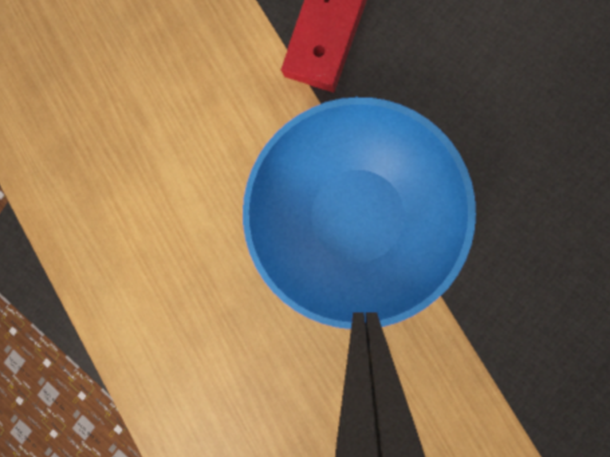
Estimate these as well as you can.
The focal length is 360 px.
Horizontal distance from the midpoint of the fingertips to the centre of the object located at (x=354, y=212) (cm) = 4.6
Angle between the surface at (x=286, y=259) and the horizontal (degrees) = 47
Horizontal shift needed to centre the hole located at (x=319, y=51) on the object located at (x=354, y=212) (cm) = 11.4
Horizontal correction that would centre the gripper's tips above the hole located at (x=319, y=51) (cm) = 16.0
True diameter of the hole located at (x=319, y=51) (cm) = 0.8
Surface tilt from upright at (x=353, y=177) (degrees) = 89
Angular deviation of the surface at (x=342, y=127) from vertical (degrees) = 38
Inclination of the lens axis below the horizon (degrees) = 79
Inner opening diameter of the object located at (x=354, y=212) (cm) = 12.7
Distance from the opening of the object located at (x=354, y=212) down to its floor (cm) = 3.8
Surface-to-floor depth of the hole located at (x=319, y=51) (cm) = 1.1
